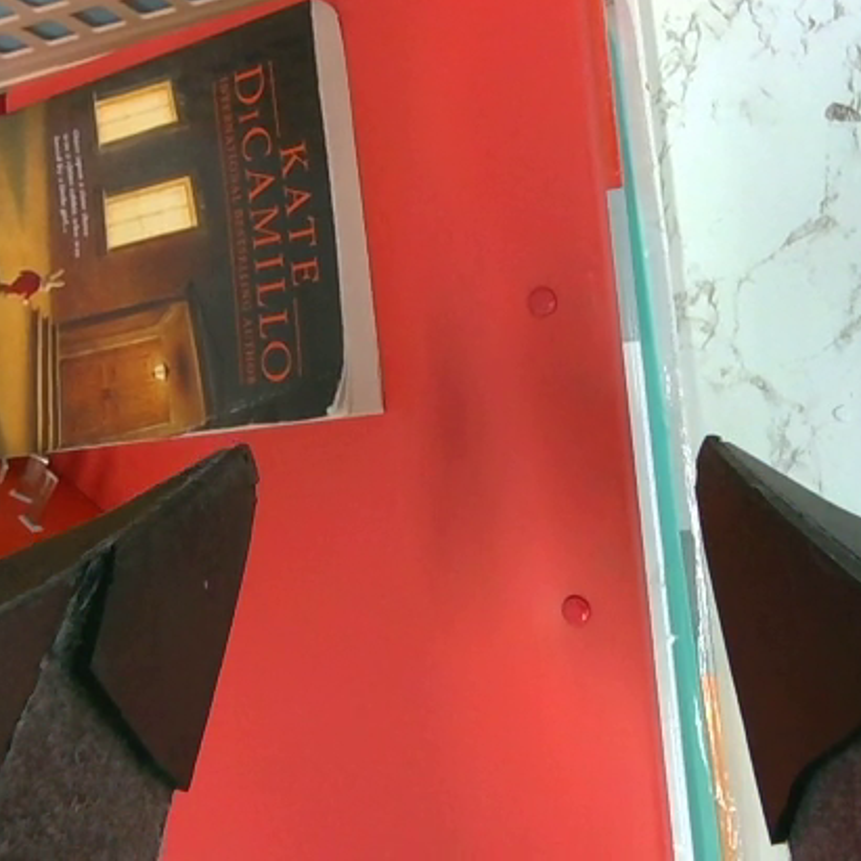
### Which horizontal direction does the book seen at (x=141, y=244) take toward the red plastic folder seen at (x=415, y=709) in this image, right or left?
right

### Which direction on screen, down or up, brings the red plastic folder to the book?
up

